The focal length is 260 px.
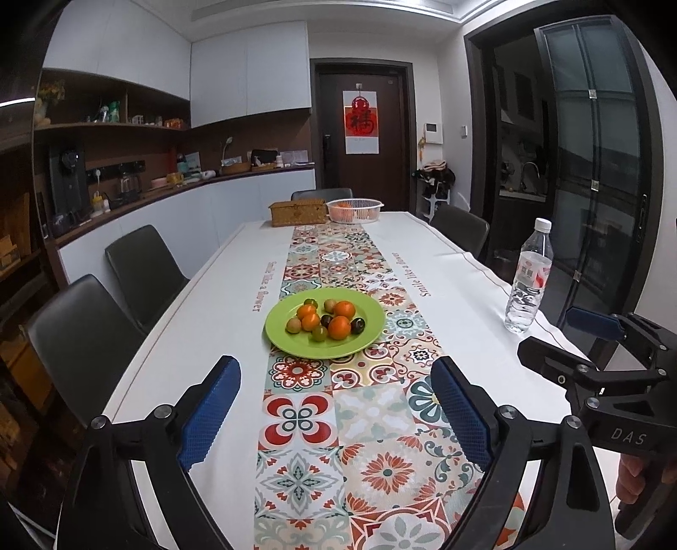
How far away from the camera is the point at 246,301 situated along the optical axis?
1.911 ft

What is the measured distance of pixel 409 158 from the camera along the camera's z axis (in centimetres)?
223.6

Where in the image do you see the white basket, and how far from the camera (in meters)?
[354,210], 1.084 meters

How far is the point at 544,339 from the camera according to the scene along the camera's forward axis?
38.8 cm

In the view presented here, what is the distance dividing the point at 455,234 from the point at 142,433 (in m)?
1.01

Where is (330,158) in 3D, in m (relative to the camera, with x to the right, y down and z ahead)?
(-0.046, -1.250, 2.298)

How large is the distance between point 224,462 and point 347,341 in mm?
273

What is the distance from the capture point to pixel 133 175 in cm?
121.0

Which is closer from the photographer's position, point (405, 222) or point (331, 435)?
point (331, 435)

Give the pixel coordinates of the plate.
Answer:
[364, 339]

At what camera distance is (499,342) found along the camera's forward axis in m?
0.40

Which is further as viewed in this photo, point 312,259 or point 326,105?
point 326,105

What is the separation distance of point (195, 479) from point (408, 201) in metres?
2.63

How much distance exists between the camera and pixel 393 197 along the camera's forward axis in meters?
2.52

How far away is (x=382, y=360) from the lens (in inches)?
15.61

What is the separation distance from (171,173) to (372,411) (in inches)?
97.11

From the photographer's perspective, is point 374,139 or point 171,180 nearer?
point 171,180

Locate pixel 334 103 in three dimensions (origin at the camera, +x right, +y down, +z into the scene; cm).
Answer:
(-0.5, -175.8, 204.4)

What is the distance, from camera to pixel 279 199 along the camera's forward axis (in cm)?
199.7
